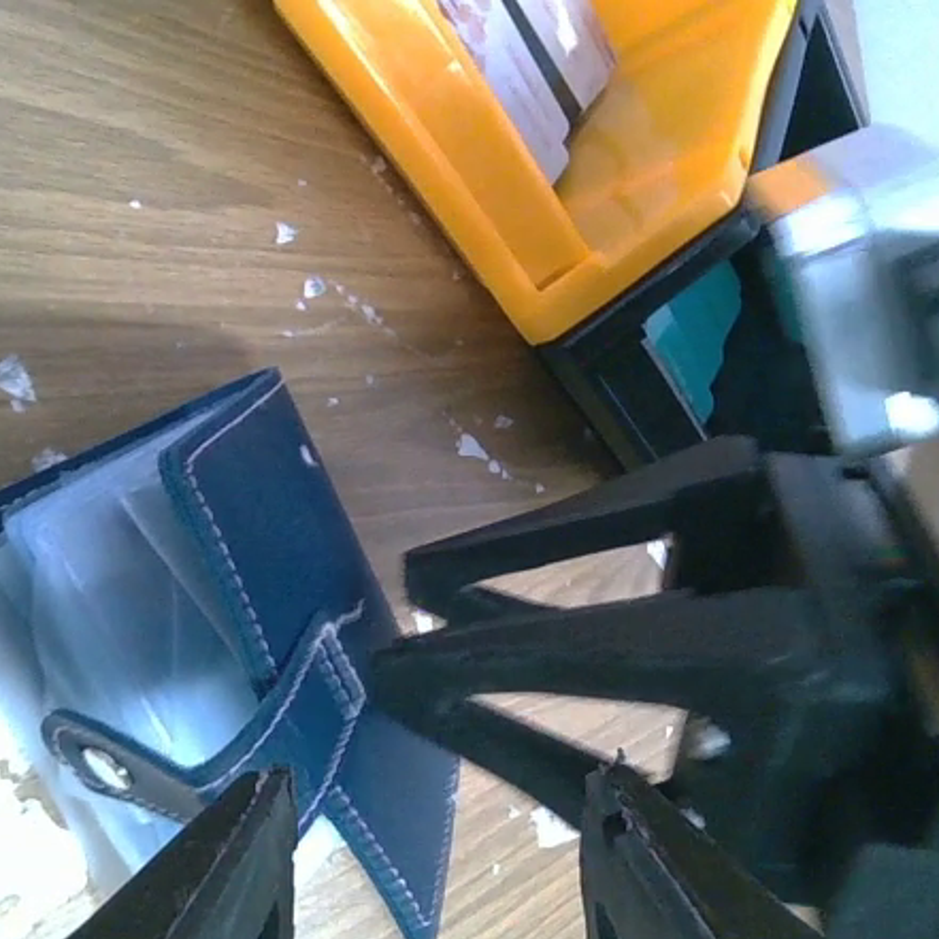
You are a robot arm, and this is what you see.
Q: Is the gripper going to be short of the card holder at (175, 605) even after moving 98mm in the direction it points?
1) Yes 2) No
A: 2)
